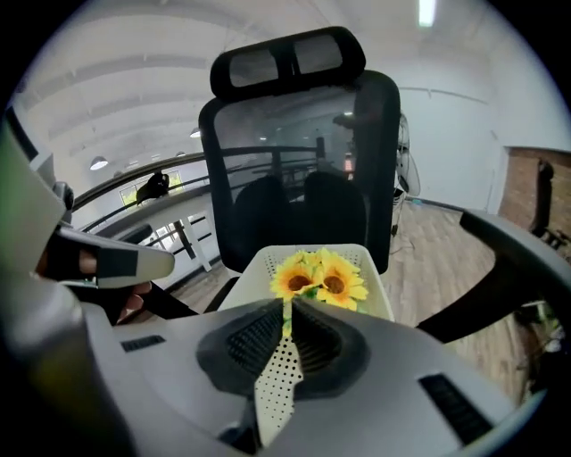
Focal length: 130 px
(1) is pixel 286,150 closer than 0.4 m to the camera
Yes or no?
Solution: Yes
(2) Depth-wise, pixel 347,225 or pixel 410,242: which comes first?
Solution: pixel 347,225
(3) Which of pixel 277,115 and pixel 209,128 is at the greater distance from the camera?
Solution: pixel 209,128
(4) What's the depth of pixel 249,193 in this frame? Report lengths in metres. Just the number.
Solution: 0.32
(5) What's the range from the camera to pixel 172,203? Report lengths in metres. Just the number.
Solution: 0.29
